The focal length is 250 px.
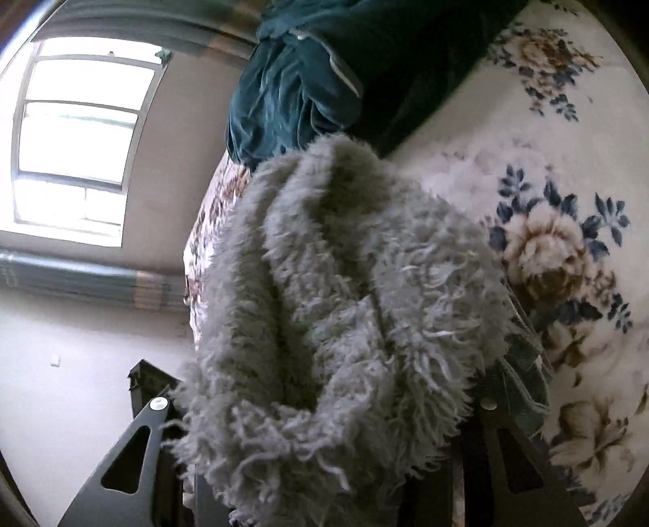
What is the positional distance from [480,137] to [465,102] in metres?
0.055

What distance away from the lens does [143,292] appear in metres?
1.532

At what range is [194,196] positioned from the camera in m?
1.319

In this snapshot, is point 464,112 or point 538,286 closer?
point 538,286

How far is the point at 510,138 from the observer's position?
0.526ft

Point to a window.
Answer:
[76,142]

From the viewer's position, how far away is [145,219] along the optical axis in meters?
1.282

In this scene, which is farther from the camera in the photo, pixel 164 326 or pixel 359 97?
pixel 164 326

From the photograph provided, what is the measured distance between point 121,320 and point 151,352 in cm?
38.8

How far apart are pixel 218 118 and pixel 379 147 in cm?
116.2

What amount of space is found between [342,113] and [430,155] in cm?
10.5

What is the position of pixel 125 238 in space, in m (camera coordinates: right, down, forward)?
(-1.356, -0.242, 1.305)

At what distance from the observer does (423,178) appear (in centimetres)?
23.5

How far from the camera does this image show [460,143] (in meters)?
0.202

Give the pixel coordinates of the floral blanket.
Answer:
(567, 243)

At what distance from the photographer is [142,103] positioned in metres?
0.768

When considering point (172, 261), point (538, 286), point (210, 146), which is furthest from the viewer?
point (172, 261)

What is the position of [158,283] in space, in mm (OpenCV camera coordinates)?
(-1250, 73, 1592)

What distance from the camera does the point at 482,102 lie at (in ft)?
0.585
